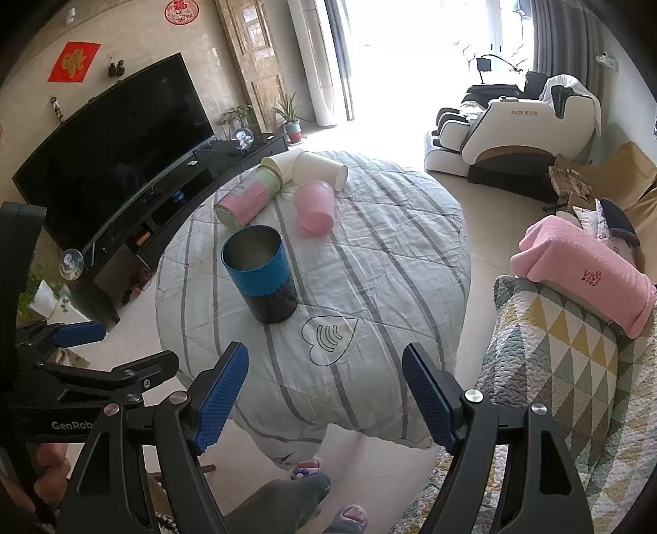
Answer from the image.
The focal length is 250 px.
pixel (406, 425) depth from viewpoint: 0.30 metres.
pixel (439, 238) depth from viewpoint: 0.35 metres.
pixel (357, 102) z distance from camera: 2.44 metres.
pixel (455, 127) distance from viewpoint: 1.30 metres.
